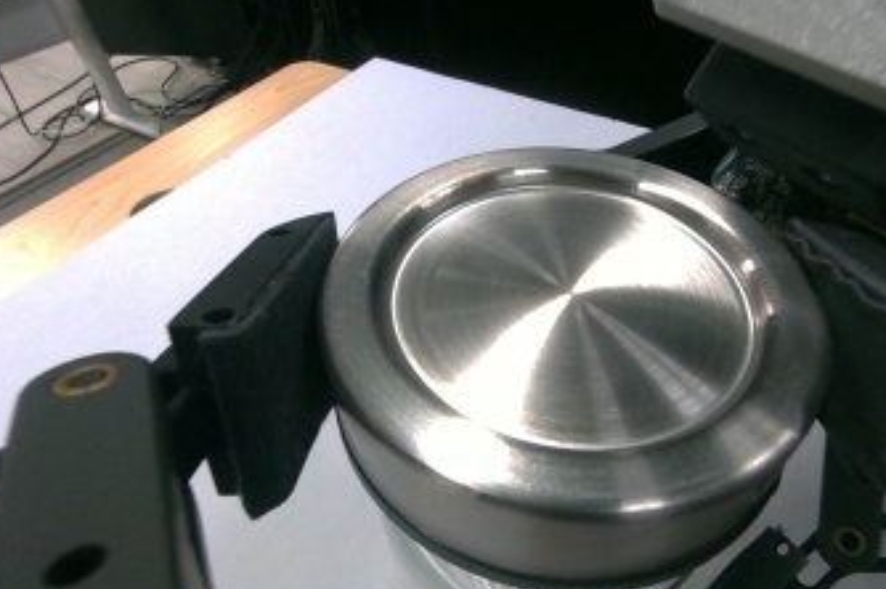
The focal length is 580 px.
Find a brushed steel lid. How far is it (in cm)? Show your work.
Pixel: (574, 338)
Edges: (332, 367), (823, 367)
Apparent span = 823 - 332 = 491 px
Real span ≈ 6.8 cm
Distance from the camera = focal length * real span / apparent span = 580 * 6.8 / 491 = 8.0 cm
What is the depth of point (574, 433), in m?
0.074
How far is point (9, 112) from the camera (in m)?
1.571
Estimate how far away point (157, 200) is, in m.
0.431
